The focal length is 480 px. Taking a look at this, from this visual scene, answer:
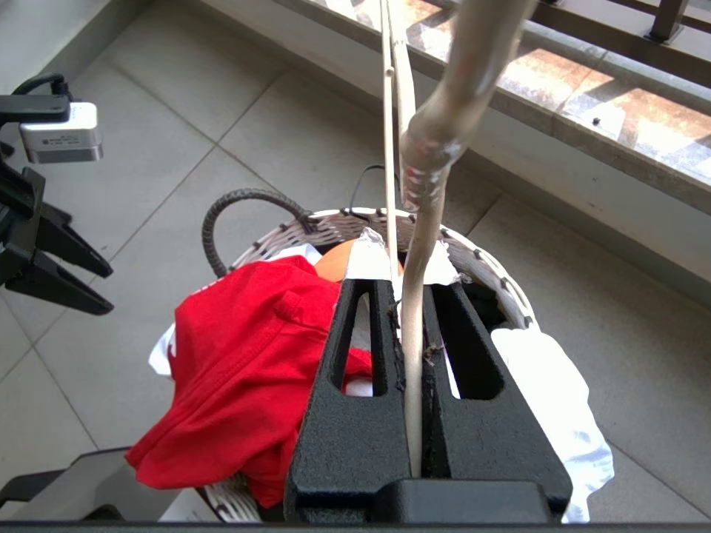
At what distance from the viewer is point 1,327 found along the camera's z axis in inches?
43.30

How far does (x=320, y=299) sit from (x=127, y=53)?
122.5 cm

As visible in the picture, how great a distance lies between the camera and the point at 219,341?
0.40m

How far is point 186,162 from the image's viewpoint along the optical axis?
1.08 m

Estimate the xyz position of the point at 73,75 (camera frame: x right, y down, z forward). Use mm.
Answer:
(-780, -527, 1321)

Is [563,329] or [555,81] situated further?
[563,329]

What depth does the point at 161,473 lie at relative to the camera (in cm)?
38.9

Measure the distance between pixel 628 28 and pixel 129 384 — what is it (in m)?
0.96

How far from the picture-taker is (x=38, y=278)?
0.30 meters

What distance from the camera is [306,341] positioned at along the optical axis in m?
0.40

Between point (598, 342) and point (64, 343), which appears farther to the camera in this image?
point (64, 343)

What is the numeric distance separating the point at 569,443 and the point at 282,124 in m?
0.86

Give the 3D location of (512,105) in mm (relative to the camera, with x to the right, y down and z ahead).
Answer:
(190, -195, 581)

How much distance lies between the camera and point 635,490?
2.040 ft

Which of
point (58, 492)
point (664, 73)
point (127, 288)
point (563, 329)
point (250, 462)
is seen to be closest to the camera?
point (250, 462)

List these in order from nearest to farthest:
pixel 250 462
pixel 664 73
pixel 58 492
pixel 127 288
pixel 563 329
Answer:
pixel 250 462
pixel 664 73
pixel 58 492
pixel 563 329
pixel 127 288

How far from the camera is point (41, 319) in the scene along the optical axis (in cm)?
106.4

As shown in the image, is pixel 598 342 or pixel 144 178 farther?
pixel 144 178

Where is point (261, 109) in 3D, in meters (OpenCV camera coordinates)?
(-0.210, -0.348, 1.063)

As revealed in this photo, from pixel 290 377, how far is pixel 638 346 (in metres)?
0.54

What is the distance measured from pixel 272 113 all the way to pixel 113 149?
444 mm

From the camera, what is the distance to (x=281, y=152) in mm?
1002

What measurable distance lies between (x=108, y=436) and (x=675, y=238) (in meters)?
0.98
